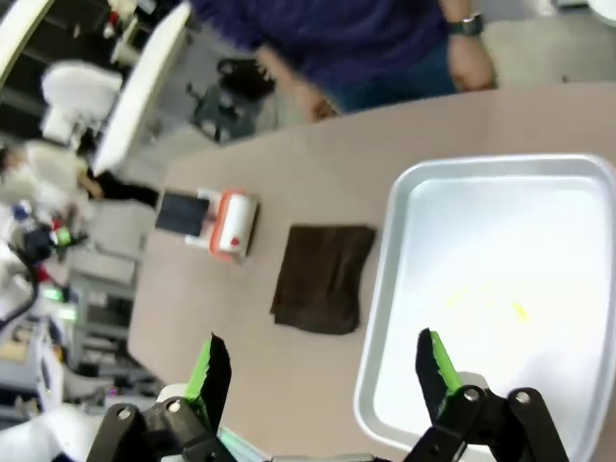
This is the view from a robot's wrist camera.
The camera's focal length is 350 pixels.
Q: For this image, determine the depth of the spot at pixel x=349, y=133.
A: That's 56.8 centimeters.
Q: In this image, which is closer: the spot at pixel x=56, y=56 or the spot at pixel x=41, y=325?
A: It looks like the spot at pixel x=41, y=325 is nearer.
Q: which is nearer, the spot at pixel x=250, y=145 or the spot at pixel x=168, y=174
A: The closer one is the spot at pixel x=250, y=145.
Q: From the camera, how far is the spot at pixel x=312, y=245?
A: Its depth is about 54.8 centimeters.
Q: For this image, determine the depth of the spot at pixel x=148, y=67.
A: I'd say 168.5 centimeters.
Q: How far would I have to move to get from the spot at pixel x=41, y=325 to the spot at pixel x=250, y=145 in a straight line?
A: Around 261.9 centimeters.
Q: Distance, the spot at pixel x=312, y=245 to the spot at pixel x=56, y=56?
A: Somewhere around 565.3 centimeters.
